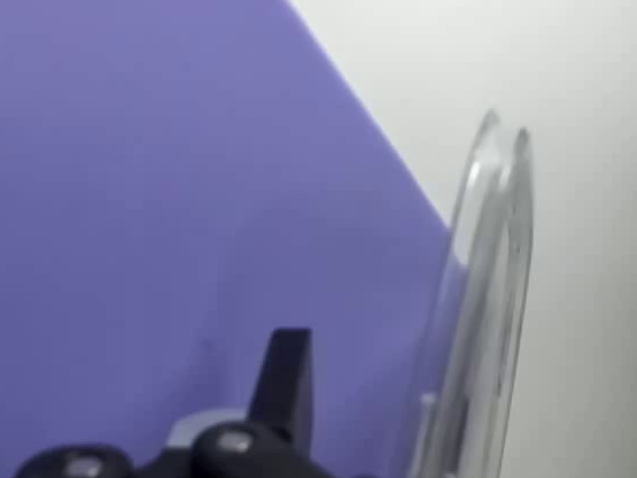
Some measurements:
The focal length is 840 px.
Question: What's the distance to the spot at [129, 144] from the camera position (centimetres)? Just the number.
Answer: 14.5

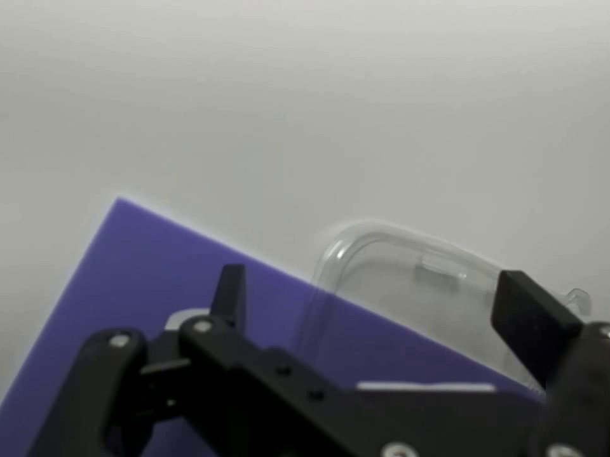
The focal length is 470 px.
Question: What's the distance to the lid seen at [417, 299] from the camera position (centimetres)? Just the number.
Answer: 21.4

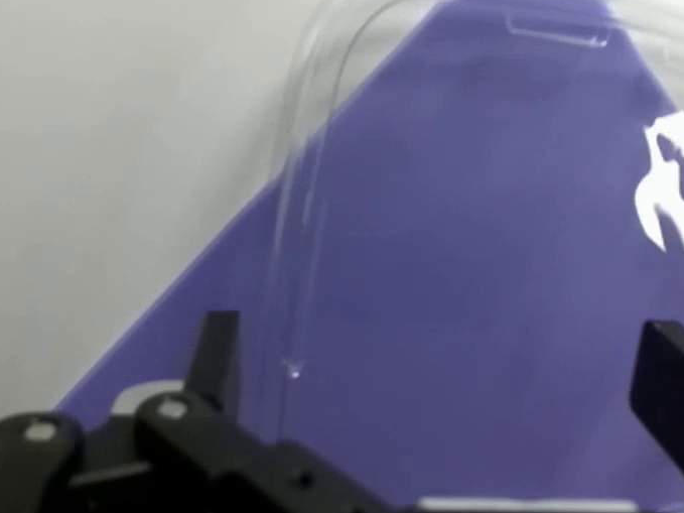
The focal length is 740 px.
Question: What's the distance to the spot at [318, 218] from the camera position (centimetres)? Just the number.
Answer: 18.3

